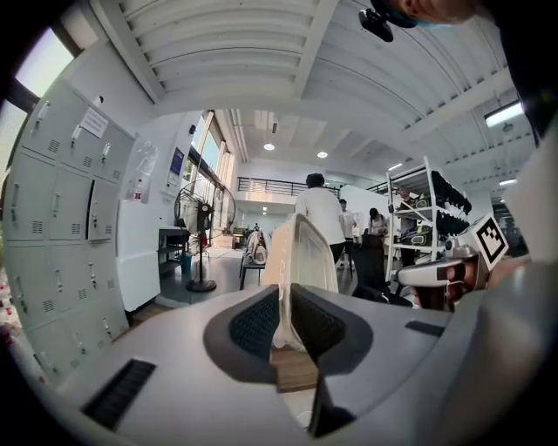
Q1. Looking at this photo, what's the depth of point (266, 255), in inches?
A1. 59.4 inches

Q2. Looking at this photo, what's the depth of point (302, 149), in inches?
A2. 245.2 inches

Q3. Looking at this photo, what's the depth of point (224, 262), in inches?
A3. 113.0 inches

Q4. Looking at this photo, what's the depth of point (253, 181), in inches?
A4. 258.4 inches

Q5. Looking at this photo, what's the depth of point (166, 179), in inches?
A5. 68.3 inches

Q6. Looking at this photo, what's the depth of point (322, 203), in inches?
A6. 52.5 inches

